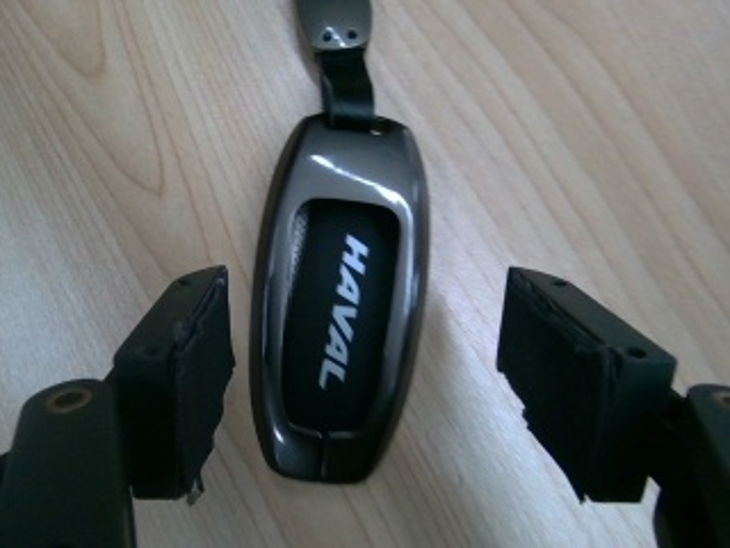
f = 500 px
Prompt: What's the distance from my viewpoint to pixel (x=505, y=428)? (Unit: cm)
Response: around 13.2 centimetres

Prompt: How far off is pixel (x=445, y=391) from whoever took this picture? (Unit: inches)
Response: around 5.2 inches

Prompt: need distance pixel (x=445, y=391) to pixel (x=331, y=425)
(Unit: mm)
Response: around 34 millimetres

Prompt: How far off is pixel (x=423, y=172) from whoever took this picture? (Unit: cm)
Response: around 12.3 centimetres

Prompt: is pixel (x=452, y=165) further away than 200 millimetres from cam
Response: no

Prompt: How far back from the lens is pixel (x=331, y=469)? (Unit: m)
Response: around 0.113 metres

